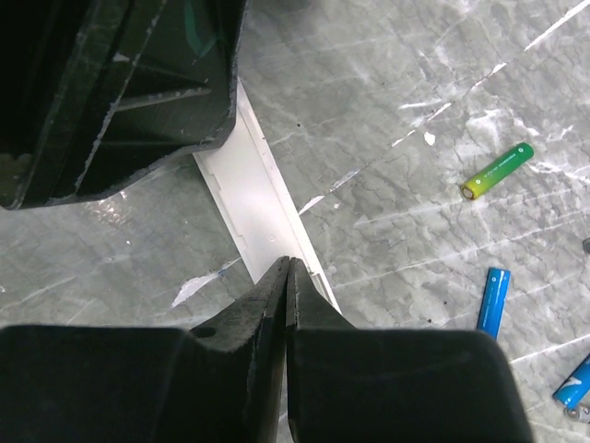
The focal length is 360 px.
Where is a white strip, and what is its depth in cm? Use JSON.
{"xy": [242, 175], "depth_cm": 14.6}
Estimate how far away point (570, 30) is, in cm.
20.2
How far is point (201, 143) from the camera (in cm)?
12.6
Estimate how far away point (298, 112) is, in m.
0.171
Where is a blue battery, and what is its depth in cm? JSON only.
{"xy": [499, 277], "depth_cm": 19.6}
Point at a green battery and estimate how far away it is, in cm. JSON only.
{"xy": [501, 168], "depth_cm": 18.9}
